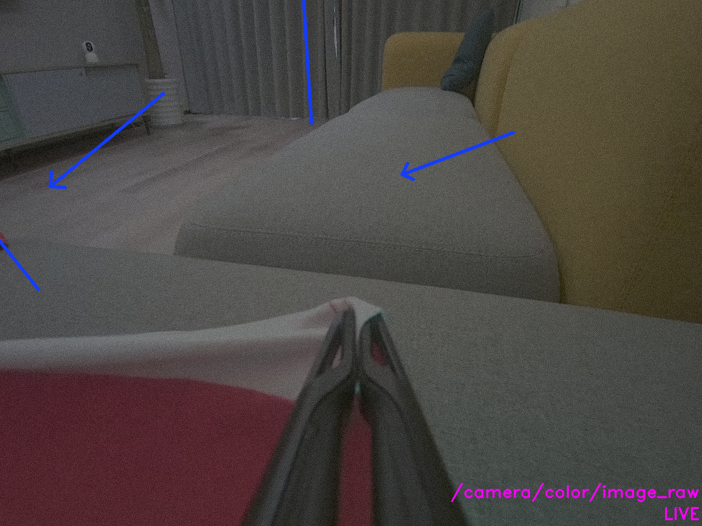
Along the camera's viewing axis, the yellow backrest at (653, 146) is 13.8in out.
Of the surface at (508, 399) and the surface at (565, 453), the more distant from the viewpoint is the surface at (508, 399).
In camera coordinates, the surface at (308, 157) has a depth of 28.4in.
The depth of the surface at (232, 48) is 139.3in.
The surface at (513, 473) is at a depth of 5.9in.
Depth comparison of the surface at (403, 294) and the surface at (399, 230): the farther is the surface at (399, 230).
